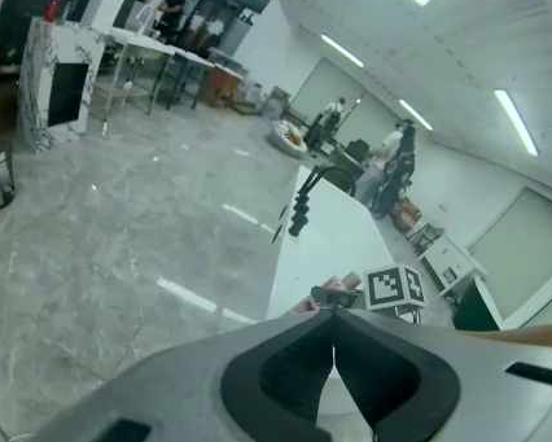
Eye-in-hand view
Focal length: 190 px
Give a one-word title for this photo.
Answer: Workshop
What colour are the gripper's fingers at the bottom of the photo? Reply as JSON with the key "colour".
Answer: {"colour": "black"}
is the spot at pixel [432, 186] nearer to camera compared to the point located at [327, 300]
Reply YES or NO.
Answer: NO
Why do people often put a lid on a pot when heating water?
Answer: A lid traps heat and steam, so the water boils sooner.
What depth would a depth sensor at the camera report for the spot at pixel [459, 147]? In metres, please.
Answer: 3.44
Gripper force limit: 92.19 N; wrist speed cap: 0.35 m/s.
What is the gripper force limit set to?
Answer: 92.19 N
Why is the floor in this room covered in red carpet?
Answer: It isn't; it's shiny grey tile.
